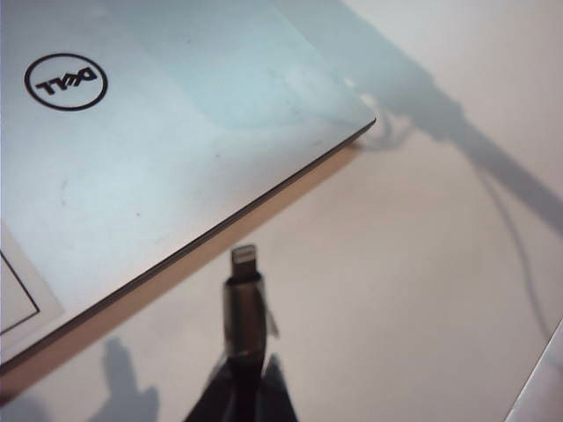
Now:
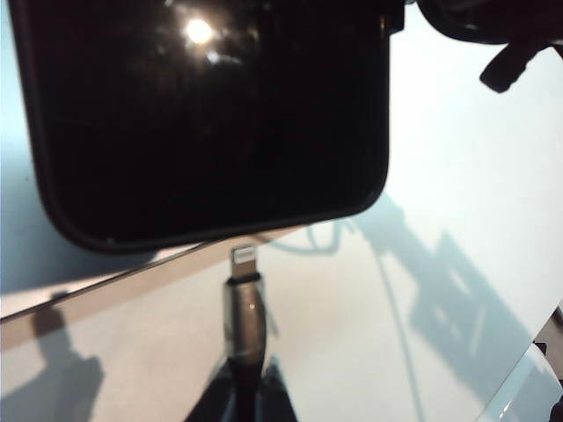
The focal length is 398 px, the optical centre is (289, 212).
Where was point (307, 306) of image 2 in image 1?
[350, 248]
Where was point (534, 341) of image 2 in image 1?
out of view
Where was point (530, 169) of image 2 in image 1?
out of view
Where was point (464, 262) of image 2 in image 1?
[513, 165]
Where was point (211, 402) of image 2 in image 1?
on the gripper
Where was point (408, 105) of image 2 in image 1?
[409, 26]
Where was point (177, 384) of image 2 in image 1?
hidden
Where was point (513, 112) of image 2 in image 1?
out of view
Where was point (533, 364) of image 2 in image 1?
out of view
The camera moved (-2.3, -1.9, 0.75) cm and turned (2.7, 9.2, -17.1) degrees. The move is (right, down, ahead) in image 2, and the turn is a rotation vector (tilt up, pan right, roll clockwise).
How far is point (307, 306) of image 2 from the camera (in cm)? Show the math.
Match in image 1: (350, 248)
Lens distortion: small
With the camera's turn undone = (350, 248) rotated by (-2.7, -9.2, 17.1) degrees = (271, 273)
Shift in x = 271 - 307 = -36 px
Pixels from centre = 271 - 289 = -18 px
Depth = (focal length × move right - pixels from centre × move ahead) / shift = (398 × (-2.3) - (-18) × 0.75) / (-36) = (-915.4 - (-13.5)) / (-36) = -901.9 / (-36) = 25.1 cm
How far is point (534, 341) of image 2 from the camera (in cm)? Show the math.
Match in image 1: out of view, so can't triangulate
Depth ≈ 38.4 cm
